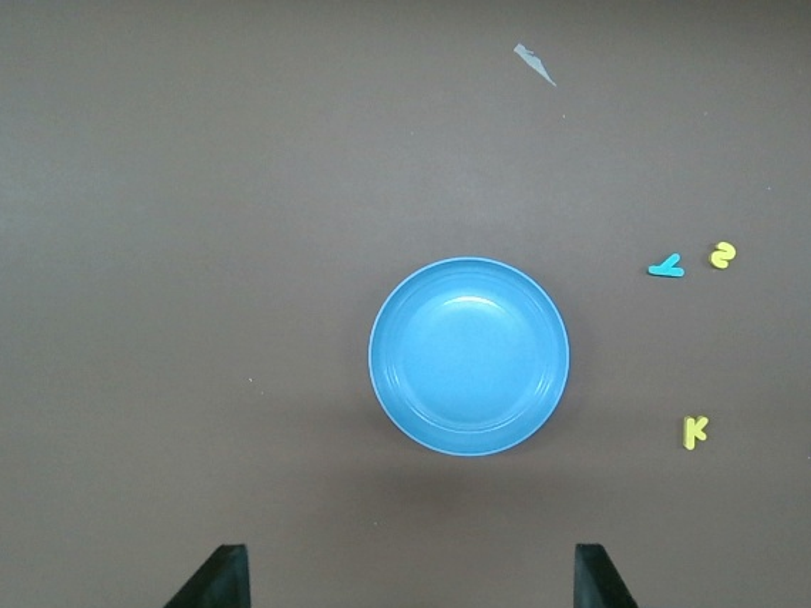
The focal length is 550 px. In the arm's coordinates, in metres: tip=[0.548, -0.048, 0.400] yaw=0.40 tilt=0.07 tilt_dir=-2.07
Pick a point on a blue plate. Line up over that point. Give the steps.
Blue plate: pixel (468, 358)
Spot straight below the gripper: (461, 356)
Gap right in the image ≈ 0.008 m
Gap up in the image ≈ -0.001 m
Image right, in the arm's axes = (cos(yaw), sin(yaw)) = (cos(0.40), sin(0.40)) = (0.921, 0.389)
Image up, in the arm's axes = (-sin(yaw), cos(yaw)) = (-0.389, 0.921)
Move = gap right · image right + gap up · image up = 0.008 · (0.921, 0.389) + (-0.001) · (-0.389, 0.921) = (0.008, 0.002) m
New position = tip + move = (0.548, -0.048) + (0.008, 0.002) = (0.556, -0.046) m
Length of the move = √(0.008² + 0.002²) = 0.008 m
Lined up before the move (within 0.02 m)? 0.008 < 0.02, so yes
